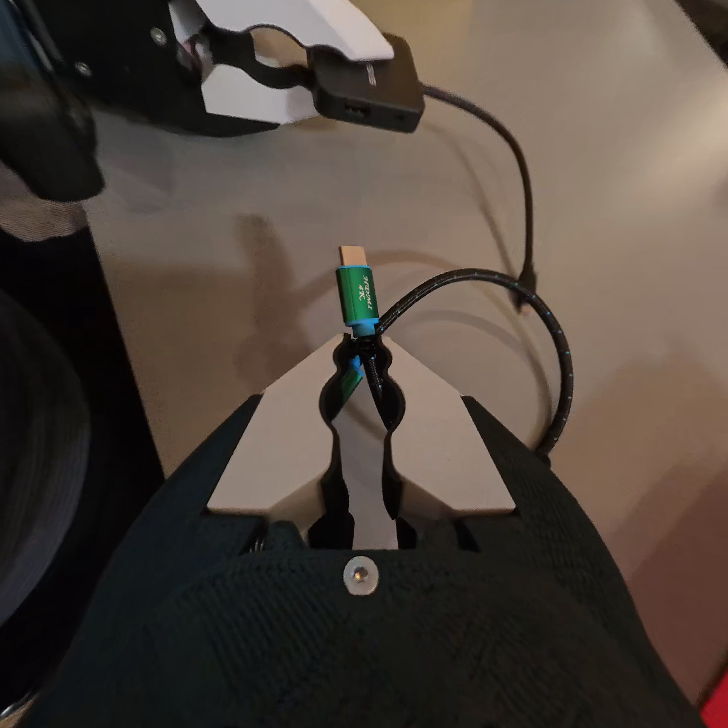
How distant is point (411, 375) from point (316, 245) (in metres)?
0.137

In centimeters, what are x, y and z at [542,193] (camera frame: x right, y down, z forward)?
(13.9, -13.3, 23.9)

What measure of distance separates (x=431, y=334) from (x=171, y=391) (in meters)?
0.158

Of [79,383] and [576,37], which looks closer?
[79,383]

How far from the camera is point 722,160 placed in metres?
0.275

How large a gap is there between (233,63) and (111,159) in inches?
4.16

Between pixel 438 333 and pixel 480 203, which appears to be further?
pixel 480 203

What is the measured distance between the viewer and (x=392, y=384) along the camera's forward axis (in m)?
0.101

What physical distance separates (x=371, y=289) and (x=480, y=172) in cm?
16.9

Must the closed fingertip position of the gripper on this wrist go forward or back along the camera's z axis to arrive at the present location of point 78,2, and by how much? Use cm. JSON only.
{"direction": "back", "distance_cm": 2.7}

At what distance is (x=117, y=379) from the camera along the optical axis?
27.3 centimetres

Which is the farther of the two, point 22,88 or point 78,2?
point 78,2

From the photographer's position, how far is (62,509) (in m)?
0.226

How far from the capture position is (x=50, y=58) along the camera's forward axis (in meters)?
0.141

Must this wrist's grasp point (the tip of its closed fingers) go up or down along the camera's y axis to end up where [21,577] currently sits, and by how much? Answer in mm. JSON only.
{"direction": "down", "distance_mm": 161}

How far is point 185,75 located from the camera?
15.7 centimetres

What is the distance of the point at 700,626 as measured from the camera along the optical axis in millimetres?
181

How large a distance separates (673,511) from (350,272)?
25.2 centimetres

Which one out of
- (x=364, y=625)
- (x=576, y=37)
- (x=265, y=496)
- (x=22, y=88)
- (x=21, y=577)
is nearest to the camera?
(x=364, y=625)

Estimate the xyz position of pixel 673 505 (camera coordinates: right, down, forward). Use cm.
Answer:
(19.9, 9.1, 19.6)

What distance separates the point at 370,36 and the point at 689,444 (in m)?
0.316

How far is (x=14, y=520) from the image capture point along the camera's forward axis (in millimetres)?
201

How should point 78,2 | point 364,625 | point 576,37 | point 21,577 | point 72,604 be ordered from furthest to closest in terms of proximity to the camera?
1. point 576,37
2. point 72,604
3. point 21,577
4. point 78,2
5. point 364,625

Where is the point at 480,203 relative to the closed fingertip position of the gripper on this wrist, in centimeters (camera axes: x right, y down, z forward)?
(8.8, -10.7, 7.5)

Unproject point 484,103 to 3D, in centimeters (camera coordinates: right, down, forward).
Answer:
(9.9, -21.4, 25.1)

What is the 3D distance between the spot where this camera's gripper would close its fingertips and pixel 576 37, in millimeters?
376

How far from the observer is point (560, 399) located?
7.78 inches
